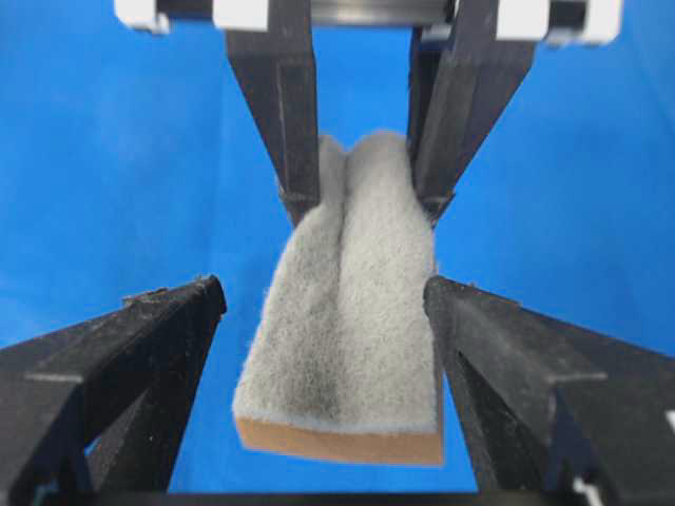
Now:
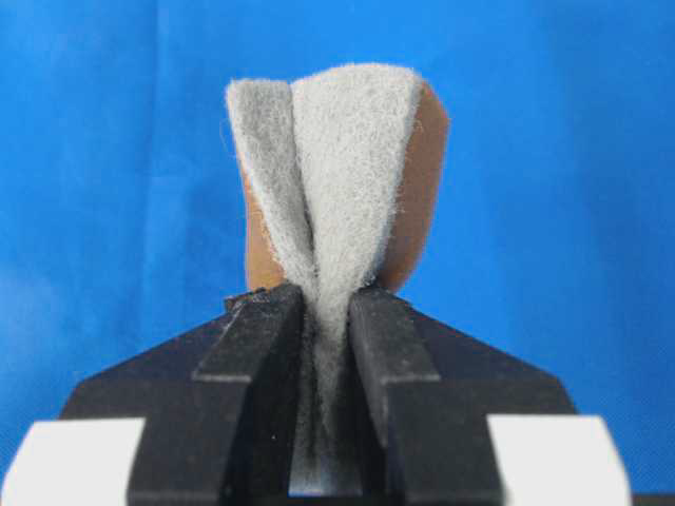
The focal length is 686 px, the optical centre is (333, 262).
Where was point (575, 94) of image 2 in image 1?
[578, 203]
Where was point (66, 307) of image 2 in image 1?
hidden
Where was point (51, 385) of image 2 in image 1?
hidden
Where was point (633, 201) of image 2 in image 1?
[631, 293]
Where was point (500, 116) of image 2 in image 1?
[514, 220]
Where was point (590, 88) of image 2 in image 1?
[590, 199]
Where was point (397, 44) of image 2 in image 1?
hidden
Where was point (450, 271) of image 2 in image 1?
hidden
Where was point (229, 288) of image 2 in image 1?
hidden
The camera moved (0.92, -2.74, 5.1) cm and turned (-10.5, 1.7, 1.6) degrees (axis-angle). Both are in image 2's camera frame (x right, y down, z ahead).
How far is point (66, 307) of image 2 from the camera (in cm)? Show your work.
Same point in image 1: hidden, so can't triangulate
Depth ≈ 31.1 cm
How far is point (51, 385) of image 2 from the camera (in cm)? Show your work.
Same point in image 1: hidden, so can't triangulate
Depth ≈ 29.8 cm
